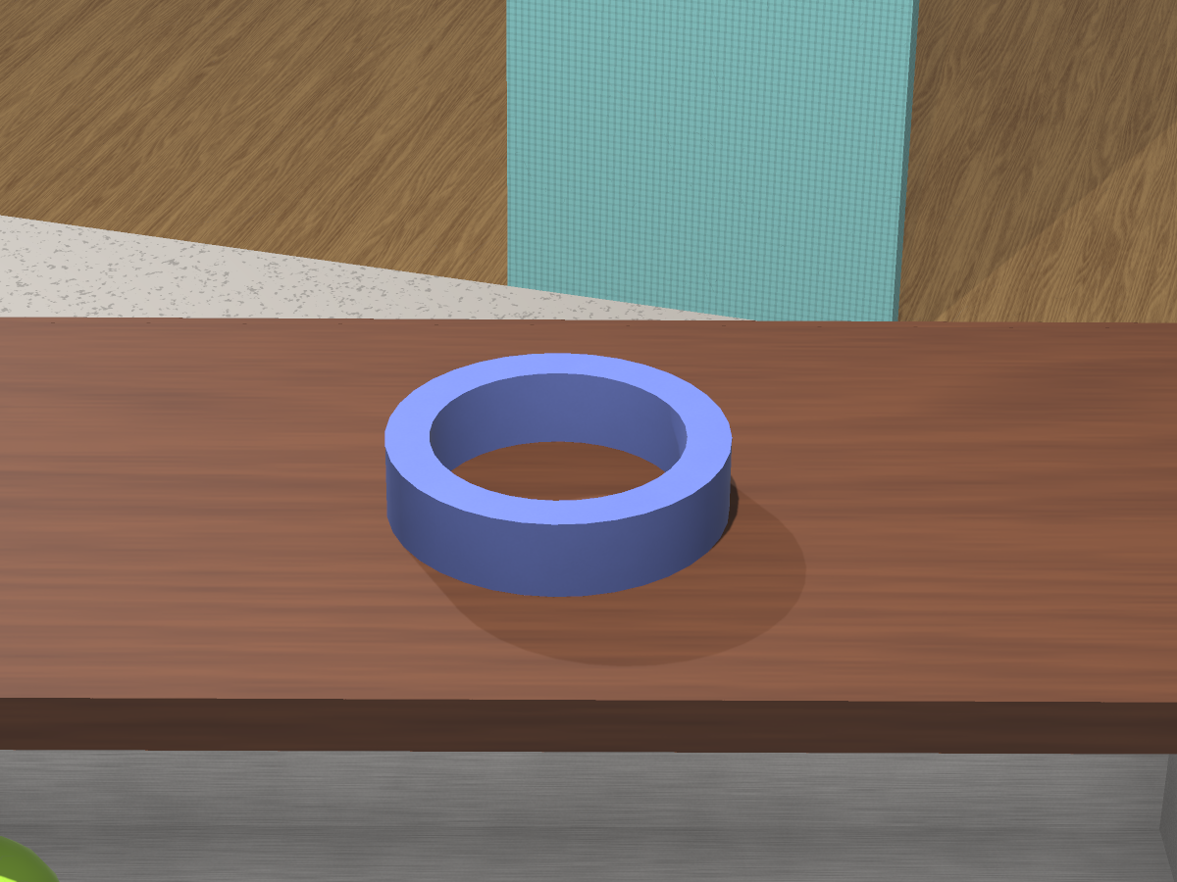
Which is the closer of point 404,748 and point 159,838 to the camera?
point 404,748

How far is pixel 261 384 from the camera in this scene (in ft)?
3.161

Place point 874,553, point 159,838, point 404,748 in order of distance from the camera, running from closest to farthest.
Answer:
1. point 404,748
2. point 874,553
3. point 159,838

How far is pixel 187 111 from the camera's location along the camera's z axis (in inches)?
163.62

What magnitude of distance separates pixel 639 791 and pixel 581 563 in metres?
0.124

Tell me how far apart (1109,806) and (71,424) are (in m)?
0.347

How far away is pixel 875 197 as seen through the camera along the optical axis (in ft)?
11.330

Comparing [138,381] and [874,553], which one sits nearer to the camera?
[874,553]

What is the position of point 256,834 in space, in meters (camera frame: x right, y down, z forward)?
(-0.104, 0.124, 0.949)

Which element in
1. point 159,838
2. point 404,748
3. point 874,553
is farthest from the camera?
point 159,838

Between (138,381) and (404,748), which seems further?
(138,381)

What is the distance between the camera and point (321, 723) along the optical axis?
2.673 feet

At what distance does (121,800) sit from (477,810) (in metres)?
0.112

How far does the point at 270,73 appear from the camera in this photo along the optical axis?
14.018 feet

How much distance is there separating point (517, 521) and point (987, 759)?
0.190m

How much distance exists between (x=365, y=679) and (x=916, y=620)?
6.13 inches

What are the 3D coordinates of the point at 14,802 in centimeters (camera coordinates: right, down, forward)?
(-18.0, 11.3, 94.8)

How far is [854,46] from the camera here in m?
3.372

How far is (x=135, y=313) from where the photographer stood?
1.822 metres

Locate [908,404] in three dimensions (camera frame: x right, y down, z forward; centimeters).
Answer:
(10.1, -1.2, 95.6)

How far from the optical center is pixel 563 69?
3487 millimetres

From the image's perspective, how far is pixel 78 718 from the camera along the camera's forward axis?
0.813 metres

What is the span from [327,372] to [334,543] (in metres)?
0.105
